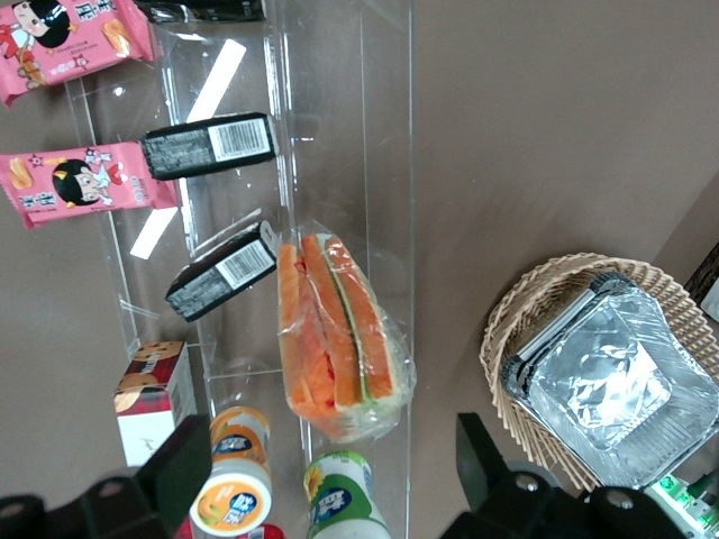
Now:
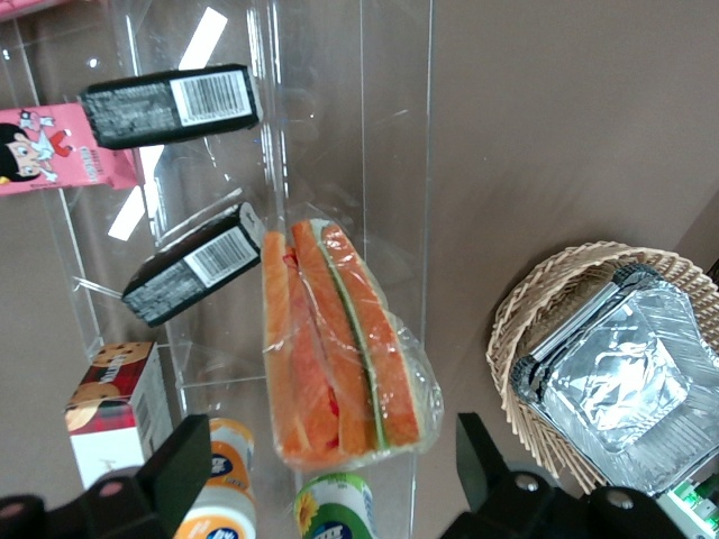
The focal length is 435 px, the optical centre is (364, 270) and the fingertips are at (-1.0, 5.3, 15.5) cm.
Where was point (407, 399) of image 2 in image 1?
[385, 365]
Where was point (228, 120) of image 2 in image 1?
[252, 156]
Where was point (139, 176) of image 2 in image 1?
[177, 200]
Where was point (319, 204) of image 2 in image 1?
[325, 222]
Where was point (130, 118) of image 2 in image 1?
[177, 156]
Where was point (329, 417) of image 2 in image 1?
[327, 380]
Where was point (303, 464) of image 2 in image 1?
[308, 414]
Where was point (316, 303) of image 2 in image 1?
[319, 298]
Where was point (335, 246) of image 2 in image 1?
[336, 254]
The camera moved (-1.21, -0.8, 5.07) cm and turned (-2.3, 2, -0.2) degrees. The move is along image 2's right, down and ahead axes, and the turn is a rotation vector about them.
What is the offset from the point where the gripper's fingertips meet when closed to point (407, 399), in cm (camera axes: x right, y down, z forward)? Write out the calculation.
In image 1: (385, 365)
Lens distortion: small
Corrected for the turn = (385, 365) rotated by (2.3, -2, 0.2) degrees = (369, 347)
Shift in y = 347 - 399 = -52 px
Pixels from centre = 347 - 270 = 77 px
Depth = (focal length * move down - pixels from centre * move ahead) / shift = (435 * (-0.8) - 77 * 5.07) / (-52) = (-348 - 390.39) / (-52) = -738.39 / (-52) = 14.2 cm
Right of the camera = (x - centre x) * depth / focal length = (407 - 364) * 14.2 / 435 = 1.4 cm
Down from the camera = (y - centre y) * depth / focal length = (399 - 270) * 14.2 / 435 = 4.2 cm
From the fingertips = (right, down, depth) - fingertips = (1.4, 4.2, 14.2) - (-1.0, 5.3, 15.5) = (2.4, -1.1, -1.3) cm
Is that point where the fingertips would close? maybe
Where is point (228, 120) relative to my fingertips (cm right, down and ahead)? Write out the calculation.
In image 1: (252, 156)
Lens distortion: small, but the shift is too small to rely on once the turn is undone
Depth by eye: about 20.2 cm
Right of the camera = (x - centre x) * depth / focal length = (228 - 364) * 20.2 / 435 = -6.3 cm
Down from the camera = (y - centre y) * depth / focal length = (120 - 270) * 20.2 / 435 = -7.0 cm
From the fingertips = (right, down, depth) - fingertips = (-6.3, -7.0, 20.2) - (-1.0, 5.3, 15.5) = (-5.3, -12.3, 4.7) cm
Is that point where the fingertips would close? no
